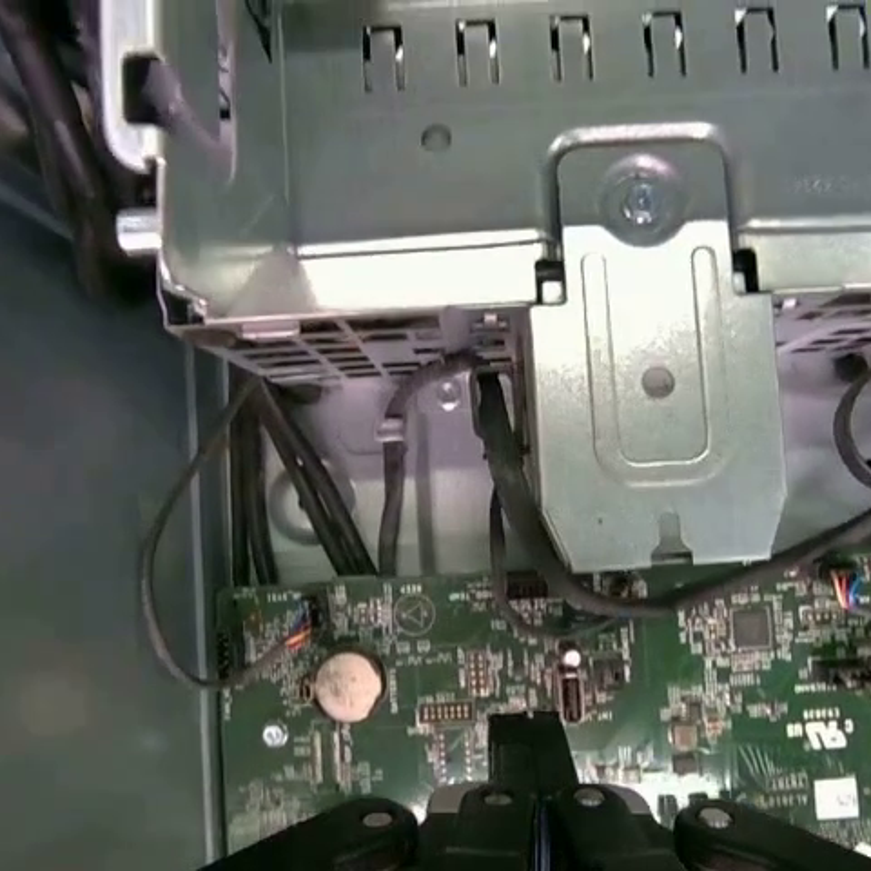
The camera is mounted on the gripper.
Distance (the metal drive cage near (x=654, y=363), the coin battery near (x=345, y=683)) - 133 mm
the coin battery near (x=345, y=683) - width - 19 mm
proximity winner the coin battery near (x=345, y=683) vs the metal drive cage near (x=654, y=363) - the metal drive cage
